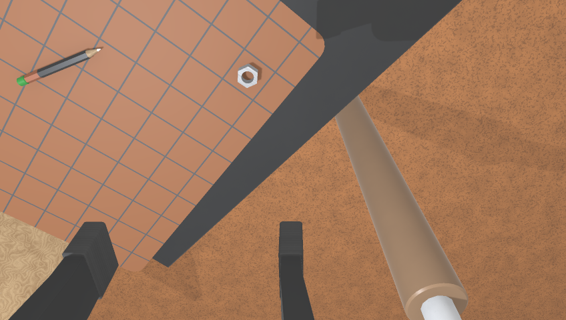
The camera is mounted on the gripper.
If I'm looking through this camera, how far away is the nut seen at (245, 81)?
15.6 inches
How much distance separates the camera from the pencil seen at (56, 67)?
14.9 inches
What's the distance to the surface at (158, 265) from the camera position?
66.4 inches
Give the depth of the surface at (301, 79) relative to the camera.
15.9 inches
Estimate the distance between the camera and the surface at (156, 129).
16.8 inches
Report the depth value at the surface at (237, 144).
17.3 inches
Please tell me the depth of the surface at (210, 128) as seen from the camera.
16.8 inches
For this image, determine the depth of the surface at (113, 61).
15.2 inches
